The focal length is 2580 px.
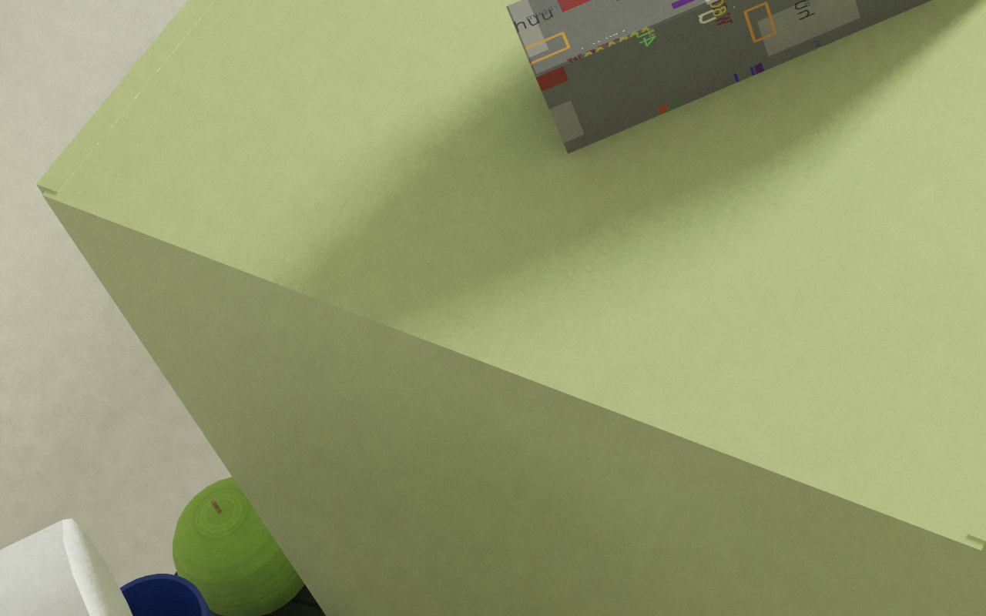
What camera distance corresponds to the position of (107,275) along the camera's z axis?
1098 millimetres

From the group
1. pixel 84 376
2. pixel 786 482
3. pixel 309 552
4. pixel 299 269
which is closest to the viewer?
pixel 786 482

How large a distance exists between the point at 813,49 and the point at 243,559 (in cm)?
53.6

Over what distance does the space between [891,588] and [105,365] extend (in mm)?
2049

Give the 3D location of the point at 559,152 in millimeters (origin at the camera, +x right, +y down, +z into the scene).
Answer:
(26, -60, 993)

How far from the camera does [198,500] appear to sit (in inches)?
55.81

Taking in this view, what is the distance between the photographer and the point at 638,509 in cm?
96.9

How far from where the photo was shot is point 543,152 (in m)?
0.995

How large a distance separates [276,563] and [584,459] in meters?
0.470

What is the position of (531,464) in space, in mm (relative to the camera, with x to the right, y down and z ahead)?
(15, 61, 995)

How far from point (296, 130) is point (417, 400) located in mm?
124

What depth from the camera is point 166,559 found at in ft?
8.763

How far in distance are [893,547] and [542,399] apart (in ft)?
0.472

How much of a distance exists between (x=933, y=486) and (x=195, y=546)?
0.633 m

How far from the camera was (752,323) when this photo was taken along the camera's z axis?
0.915 meters

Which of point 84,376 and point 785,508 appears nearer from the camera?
point 785,508

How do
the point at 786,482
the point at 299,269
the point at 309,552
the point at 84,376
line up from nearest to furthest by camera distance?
the point at 786,482, the point at 299,269, the point at 309,552, the point at 84,376

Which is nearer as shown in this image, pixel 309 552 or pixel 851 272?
pixel 851 272

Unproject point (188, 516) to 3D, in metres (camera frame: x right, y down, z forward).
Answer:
(-0.167, 0.114, 1.414)

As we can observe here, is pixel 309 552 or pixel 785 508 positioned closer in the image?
pixel 785 508

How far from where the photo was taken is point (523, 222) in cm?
97.7

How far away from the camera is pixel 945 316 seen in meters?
0.892

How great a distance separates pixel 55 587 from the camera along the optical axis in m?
0.955
